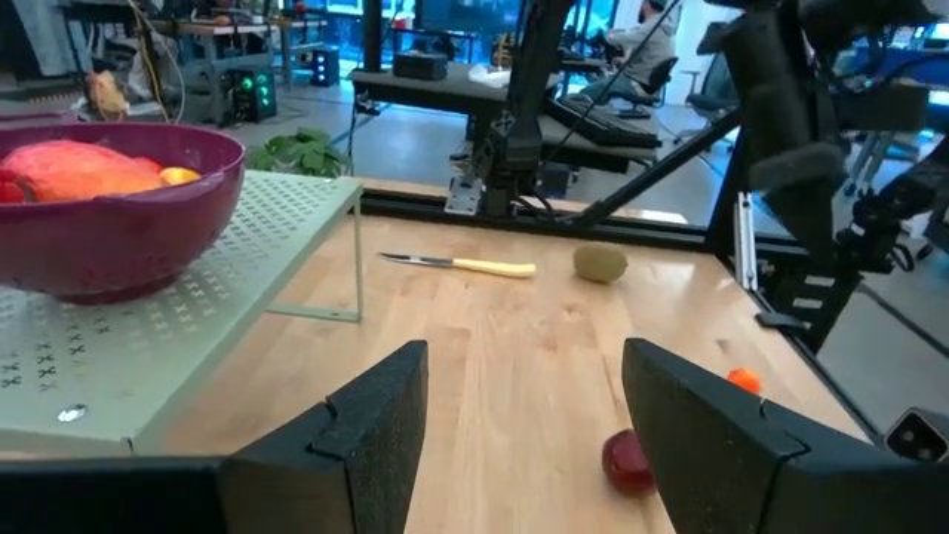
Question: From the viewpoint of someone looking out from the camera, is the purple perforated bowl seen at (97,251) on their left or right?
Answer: left

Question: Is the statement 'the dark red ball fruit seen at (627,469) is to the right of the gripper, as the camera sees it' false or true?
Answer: true

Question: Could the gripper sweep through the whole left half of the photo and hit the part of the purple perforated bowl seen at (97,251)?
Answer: yes

